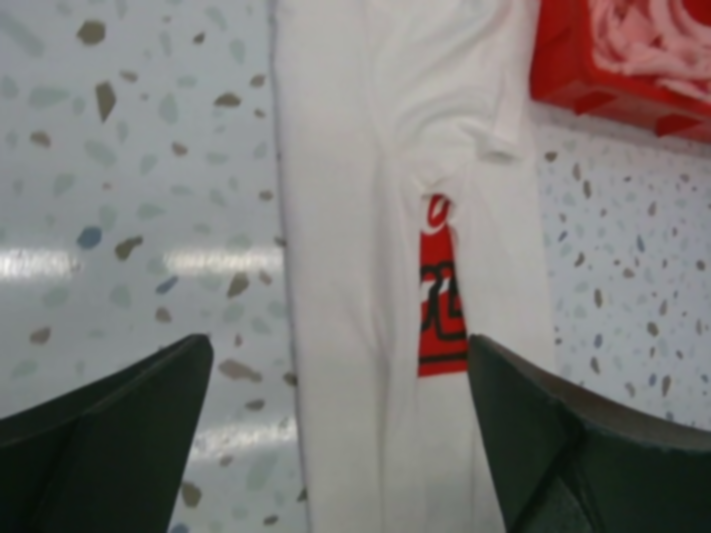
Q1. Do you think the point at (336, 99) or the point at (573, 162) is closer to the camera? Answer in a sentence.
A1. Comparing the point at (336, 99) with the point at (573, 162), the nearer to the camera is the point at (336, 99).

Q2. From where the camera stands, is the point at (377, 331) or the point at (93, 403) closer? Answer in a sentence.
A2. Between the point at (377, 331) and the point at (93, 403), the one closer to the camera is the point at (93, 403).

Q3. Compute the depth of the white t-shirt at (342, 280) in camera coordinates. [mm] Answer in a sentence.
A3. The white t-shirt at (342, 280) appears at a camera distance of 340 mm.

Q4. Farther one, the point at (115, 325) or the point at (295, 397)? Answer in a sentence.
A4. In terms of distance to the camera, between the point at (115, 325) and the point at (295, 397) the larger belongs to the point at (295, 397).

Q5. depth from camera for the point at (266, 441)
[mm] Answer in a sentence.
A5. The depth of the point at (266, 441) is 304 mm.

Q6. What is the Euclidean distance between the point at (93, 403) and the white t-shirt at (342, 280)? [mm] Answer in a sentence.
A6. From the point at (93, 403) to the white t-shirt at (342, 280) it is 257 mm.

